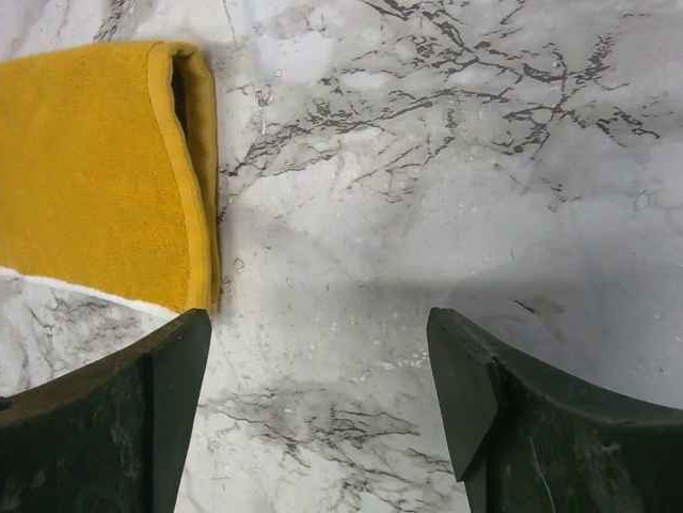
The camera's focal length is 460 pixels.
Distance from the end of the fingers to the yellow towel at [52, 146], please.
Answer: 0.184 m
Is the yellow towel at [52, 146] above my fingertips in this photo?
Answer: yes
